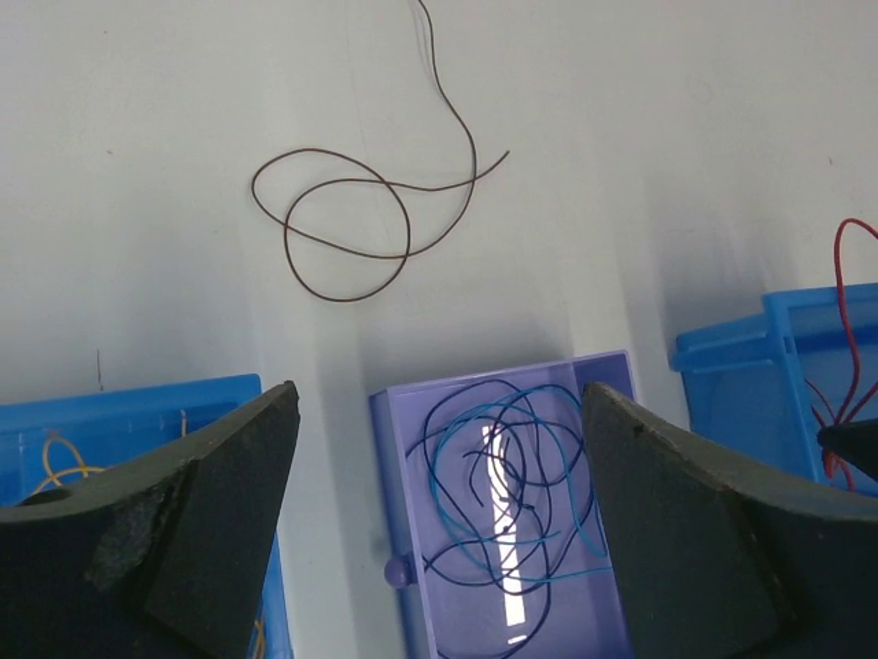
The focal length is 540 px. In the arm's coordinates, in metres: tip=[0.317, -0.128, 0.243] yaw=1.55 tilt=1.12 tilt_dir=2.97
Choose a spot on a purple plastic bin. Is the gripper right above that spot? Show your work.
Purple plastic bin: at (453, 621)
Spot straight below the gripper: (344, 431)
Error right in the picture ≈ 0.078 m
Error up in the picture ≈ -0.126 m
Picture right, in the arm's axes = (cos(yaw), sin(yaw)) = (cos(1.55), sin(1.55)) = (0.021, 1.000)
Picture up, in the arm's axes = (-sin(yaw), cos(yaw)) = (-1.000, 0.021)
Move = error right · picture right + error up · picture up = 0.078 · (0.021, 1.000) + (-0.126) · (-1.000, 0.021) = (0.128, 0.075) m
Goal = tip + move = (0.317, -0.128) + (0.128, 0.075) = (0.445, -0.053) m
Length of the move = √(0.128² + 0.075²) = 0.148 m
Lined up (within 0.02 m)? 0.148 ≥ 0.02, so no
